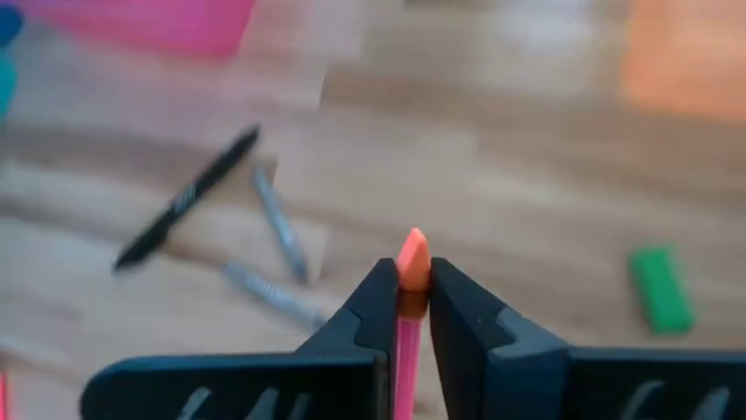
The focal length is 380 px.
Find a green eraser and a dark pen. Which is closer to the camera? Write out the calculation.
Green eraser: pixel (654, 266), depth ≈ 22.2 cm
Dark pen: pixel (152, 238), depth ≈ 27.1 cm
Compare the depths: 22.2 < 27.1
Answer: green eraser
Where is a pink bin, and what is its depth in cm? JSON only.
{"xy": [182, 27], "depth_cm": 31.4}
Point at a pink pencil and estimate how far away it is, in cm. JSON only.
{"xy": [413, 261], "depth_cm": 10.2}
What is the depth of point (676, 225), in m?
0.23
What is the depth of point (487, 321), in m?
0.07
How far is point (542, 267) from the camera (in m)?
0.23
